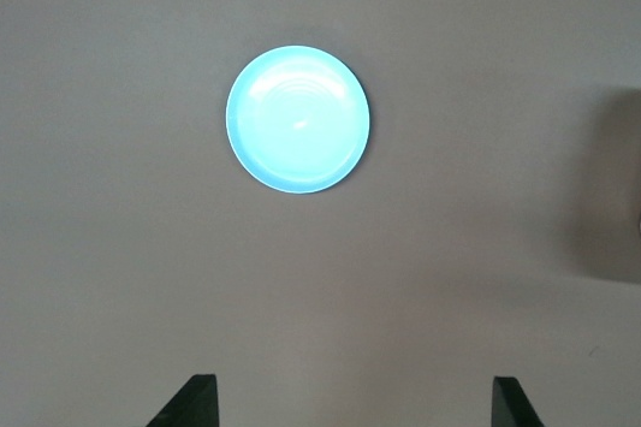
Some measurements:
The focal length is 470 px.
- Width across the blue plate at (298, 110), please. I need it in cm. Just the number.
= 18.4
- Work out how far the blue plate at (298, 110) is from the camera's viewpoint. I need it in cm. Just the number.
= 60.4
